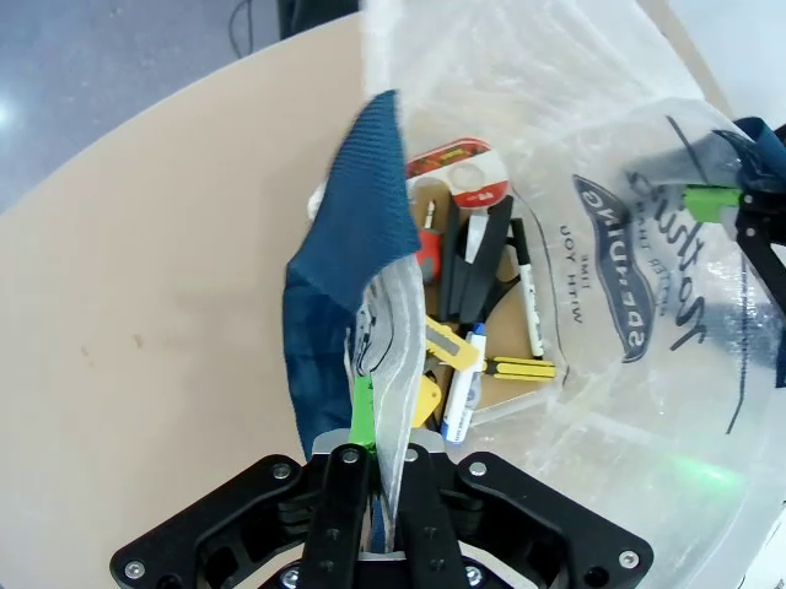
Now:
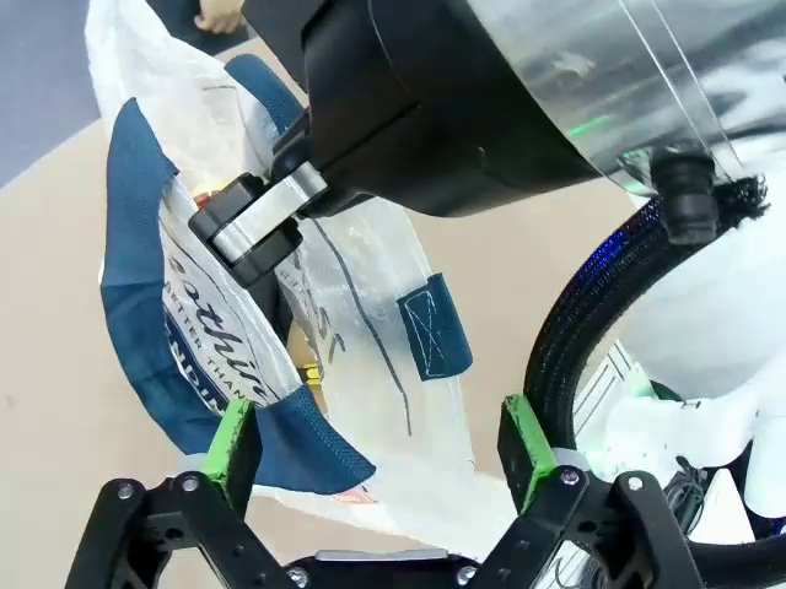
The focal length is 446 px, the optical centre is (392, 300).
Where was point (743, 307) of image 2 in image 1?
out of view
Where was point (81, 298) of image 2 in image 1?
[238, 229]
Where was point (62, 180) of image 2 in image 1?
[223, 98]
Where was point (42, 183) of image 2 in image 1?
[198, 98]
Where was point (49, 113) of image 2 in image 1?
[175, 28]
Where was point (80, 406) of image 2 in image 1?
[222, 345]
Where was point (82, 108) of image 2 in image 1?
[211, 27]
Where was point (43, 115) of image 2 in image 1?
[168, 30]
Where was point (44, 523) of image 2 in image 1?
[156, 463]
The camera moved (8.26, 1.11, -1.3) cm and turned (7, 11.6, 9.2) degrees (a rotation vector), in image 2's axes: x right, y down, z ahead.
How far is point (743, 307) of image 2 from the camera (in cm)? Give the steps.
Match in image 1: out of view, so can't triangulate
Estimated depth ≈ 98.2 cm
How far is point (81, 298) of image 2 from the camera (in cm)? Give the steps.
Match in image 1: (238, 229)
Lens distortion: too large to triangulate
Estimated depth ≈ 34.4 cm
